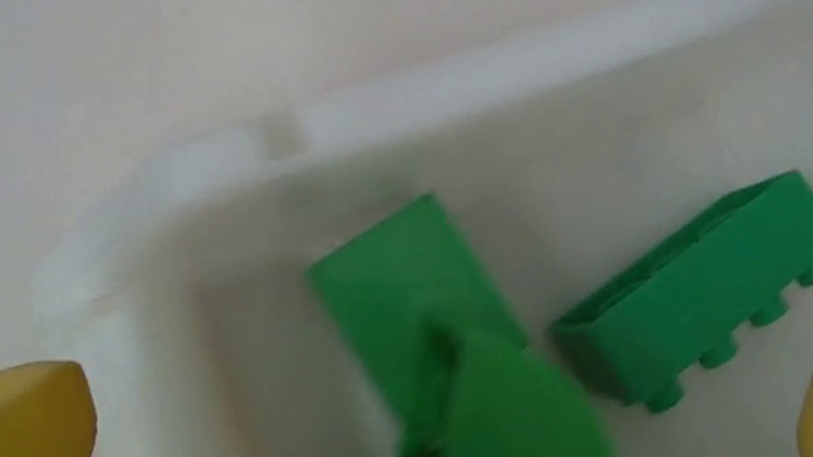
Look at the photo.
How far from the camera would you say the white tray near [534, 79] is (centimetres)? 12
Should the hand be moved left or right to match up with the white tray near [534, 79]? right
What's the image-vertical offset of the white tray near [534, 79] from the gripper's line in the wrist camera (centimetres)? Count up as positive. +3
